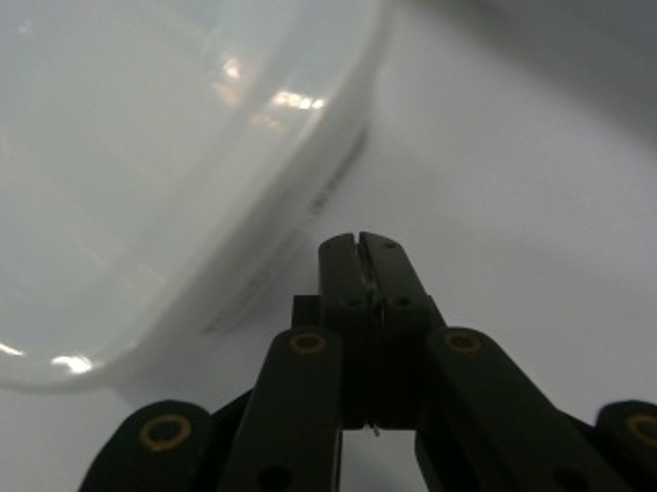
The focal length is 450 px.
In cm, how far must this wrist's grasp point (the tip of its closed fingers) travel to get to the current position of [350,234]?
1.2

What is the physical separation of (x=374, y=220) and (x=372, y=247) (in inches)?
1.59

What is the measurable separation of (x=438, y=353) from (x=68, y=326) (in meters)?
0.133

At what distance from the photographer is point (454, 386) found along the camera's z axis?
6.2cm

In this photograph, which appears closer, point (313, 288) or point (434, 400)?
point (434, 400)

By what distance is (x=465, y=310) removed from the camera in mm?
135

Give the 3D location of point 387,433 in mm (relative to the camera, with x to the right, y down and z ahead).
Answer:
(17, 56, 133)

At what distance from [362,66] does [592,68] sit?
0.071m

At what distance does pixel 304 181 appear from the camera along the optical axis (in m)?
0.145

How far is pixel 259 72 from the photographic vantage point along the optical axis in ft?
0.502

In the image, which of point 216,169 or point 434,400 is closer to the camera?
point 434,400

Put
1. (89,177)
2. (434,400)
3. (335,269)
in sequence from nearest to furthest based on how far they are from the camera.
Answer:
(434,400) → (335,269) → (89,177)

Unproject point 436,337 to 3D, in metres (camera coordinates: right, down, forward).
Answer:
(0.018, 0.015, 0.074)

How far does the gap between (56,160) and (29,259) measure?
36mm

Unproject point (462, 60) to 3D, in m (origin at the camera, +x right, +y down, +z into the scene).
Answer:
(0.043, -0.060, 0.144)

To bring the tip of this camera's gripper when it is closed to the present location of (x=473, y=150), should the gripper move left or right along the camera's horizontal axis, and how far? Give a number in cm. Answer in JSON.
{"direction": "right", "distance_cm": 3.9}

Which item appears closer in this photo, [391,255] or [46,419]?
[391,255]

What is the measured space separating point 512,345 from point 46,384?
151mm

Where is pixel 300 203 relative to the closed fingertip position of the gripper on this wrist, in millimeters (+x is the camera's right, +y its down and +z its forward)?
(-16, -20, 32)

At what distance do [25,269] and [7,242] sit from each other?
0.50 inches

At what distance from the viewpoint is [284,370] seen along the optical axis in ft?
0.217

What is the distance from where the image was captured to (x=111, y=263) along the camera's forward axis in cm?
15.1

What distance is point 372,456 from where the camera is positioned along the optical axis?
5.22 inches

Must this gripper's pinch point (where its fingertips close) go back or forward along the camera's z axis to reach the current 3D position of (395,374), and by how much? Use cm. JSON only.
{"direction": "back", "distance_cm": 3.4}

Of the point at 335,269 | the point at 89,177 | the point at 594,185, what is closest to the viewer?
the point at 335,269

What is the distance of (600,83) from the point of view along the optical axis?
0.138 meters

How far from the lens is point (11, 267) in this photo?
6.10 inches
